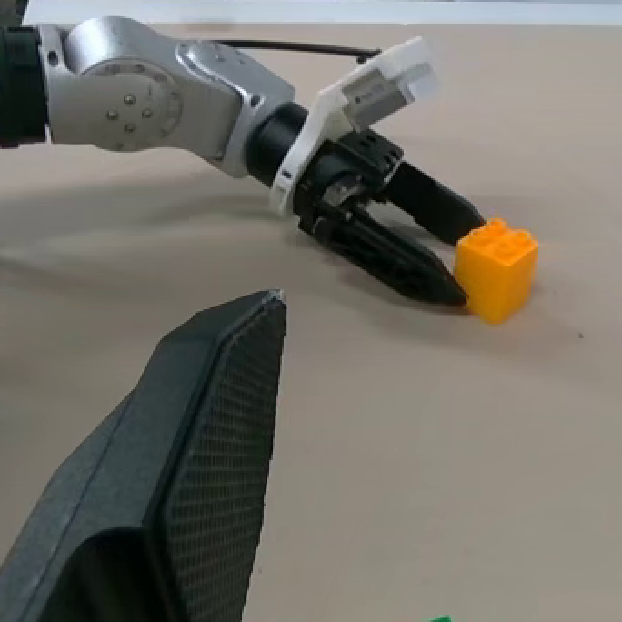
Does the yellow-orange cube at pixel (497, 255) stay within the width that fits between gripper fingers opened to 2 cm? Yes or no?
No.

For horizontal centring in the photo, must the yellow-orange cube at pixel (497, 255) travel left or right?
Left.

